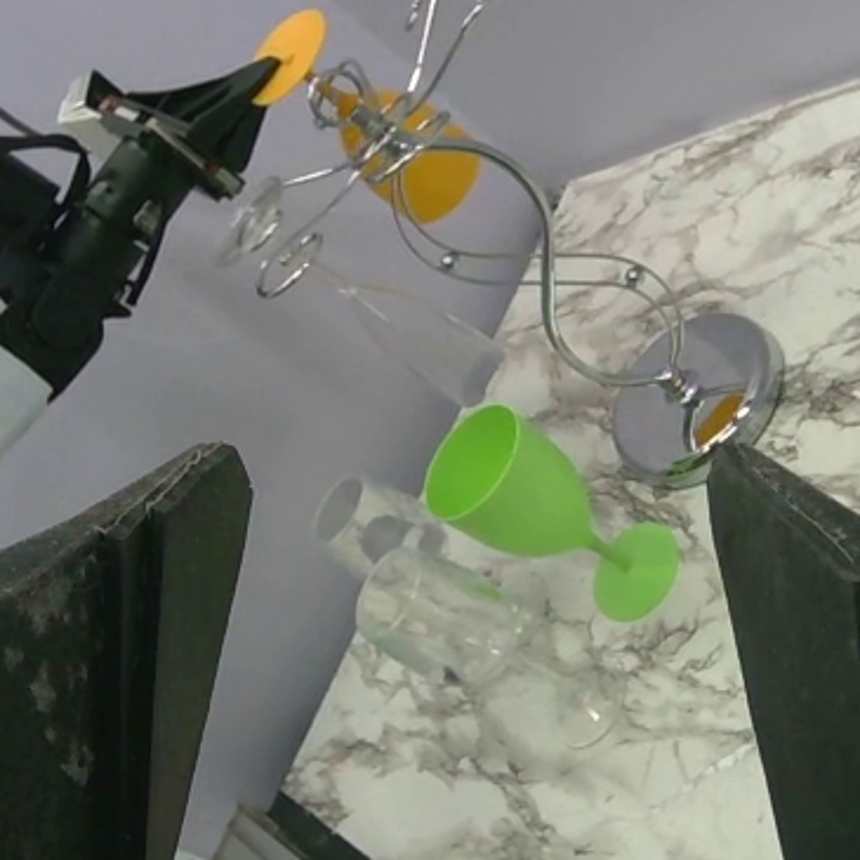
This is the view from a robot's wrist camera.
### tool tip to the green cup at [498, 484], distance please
Approx. 39.8 cm

